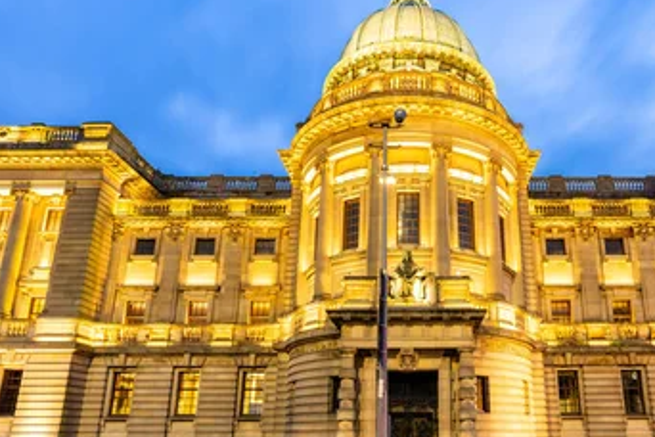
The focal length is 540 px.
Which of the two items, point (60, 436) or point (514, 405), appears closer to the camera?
point (514, 405)

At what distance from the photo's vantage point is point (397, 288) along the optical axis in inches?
914

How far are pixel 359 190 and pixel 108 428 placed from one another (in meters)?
19.6

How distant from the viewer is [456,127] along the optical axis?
1116 inches

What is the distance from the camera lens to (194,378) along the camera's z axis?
32696 millimetres

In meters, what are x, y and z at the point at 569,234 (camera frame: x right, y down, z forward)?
(15.78, 1.03, 33.20)

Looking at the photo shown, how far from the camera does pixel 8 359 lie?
3170cm

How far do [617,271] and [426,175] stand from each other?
14980mm

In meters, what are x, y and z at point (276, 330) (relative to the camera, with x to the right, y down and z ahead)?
(-2.77, 6.51, 31.39)

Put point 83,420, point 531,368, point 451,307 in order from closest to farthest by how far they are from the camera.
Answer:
1. point 451,307
2. point 531,368
3. point 83,420

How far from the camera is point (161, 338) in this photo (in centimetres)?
3349

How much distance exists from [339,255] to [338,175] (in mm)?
4834

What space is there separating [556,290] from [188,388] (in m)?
23.1

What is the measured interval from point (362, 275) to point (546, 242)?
14.8m

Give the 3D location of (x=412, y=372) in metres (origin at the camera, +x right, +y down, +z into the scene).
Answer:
(3.69, 6.61, 22.36)

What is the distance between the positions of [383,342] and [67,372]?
80.1 feet

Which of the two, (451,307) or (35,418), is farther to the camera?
(35,418)

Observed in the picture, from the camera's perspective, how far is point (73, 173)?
36140mm

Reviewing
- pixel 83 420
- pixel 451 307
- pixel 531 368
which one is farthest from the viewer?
pixel 83 420

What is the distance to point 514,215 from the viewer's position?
30.0 metres

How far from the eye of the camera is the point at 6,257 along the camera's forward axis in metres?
34.6

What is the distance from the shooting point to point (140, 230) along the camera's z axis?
36.8 meters

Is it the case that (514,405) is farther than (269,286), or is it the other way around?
(269,286)
